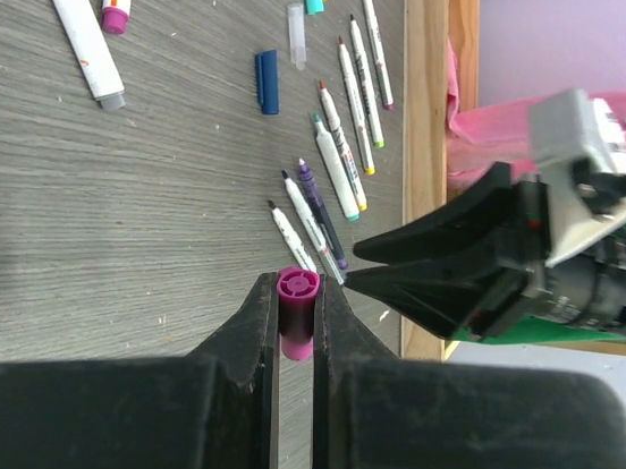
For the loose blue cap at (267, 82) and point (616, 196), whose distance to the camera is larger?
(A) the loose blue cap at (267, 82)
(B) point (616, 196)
A
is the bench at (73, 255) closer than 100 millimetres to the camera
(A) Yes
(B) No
B
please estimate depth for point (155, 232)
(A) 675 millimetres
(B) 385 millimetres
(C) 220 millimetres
C
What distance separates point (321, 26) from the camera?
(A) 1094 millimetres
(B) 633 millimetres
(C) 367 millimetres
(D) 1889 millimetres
C
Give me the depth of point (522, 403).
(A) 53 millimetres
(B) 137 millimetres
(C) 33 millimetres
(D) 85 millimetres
C
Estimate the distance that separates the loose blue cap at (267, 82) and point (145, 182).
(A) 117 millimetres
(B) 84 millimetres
A
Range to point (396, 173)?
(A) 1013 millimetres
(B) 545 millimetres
B
